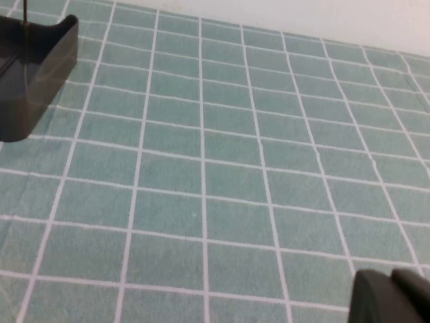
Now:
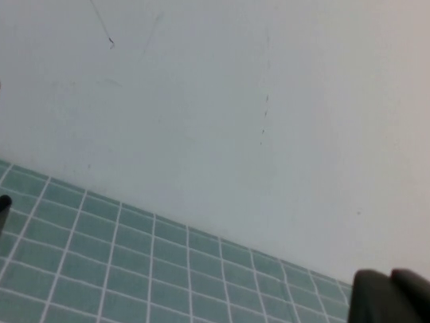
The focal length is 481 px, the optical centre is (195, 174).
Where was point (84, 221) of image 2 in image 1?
[164, 40]
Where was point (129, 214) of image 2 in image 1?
[212, 27]
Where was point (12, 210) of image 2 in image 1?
[82, 37]
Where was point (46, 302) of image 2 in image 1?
[142, 120]
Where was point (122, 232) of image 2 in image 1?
[207, 46]
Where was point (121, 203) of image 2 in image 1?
[200, 18]
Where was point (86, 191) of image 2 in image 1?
[158, 10]
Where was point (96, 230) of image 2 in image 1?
[179, 47]
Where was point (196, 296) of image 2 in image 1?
[307, 99]
